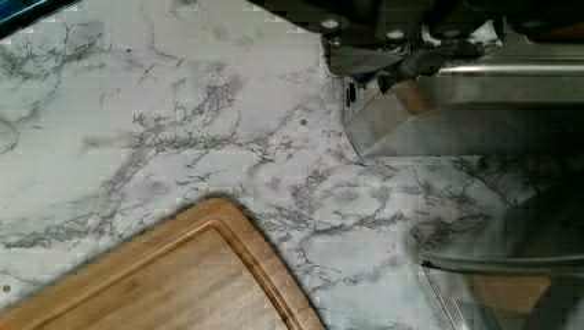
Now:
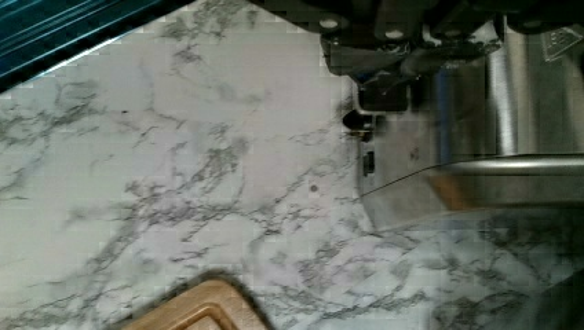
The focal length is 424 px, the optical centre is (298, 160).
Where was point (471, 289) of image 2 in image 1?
[445, 211]
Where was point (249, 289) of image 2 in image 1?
[248, 209]
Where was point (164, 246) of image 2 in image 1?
[170, 172]
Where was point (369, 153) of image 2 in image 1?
[351, 84]
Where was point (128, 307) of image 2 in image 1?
[141, 223]
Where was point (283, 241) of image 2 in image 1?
[276, 168]
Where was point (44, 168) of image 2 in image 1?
[58, 101]
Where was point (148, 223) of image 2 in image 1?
[155, 151]
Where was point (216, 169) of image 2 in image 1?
[215, 104]
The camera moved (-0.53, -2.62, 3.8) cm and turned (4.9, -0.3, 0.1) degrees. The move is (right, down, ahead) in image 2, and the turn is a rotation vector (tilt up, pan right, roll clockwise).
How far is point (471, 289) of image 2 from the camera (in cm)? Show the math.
Same point in image 1: (445, 211)
Lens distortion: small
Corrected for the turn = (445, 211) rotated by (-4.9, 0.3, -0.1) degrees = (450, 248)
Parallax in y = 248 - 289 = -41 px
Pixels from centre = 248 - 160 = 88 px
Depth = (focal length * move down - pixels from centre * move ahead) / parallax = (424 * (-2.62) - 88 * 3.8) / (-41) = (-1110.88 - 334.4) / (-41) = -1445.28 / (-41) = 35.3 cm
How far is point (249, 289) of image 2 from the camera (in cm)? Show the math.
Same point in image 1: (248, 209)
Lens distortion: small
Corrected for the turn = (248, 209) rotated by (-4.9, 0.3, -0.1) degrees = (250, 246)
Parallax in y = 246 - 289 = -43 px
Pixels from centre = 246 - 160 = 86 px
Depth = (focal length * move down - pixels from centre * move ahead) / parallax = (424 * (-2.62) - 86 * 3.8) / (-43) = (-1110.88 - 326.8) / (-43) = -1437.68 / (-43) = 33.4 cm
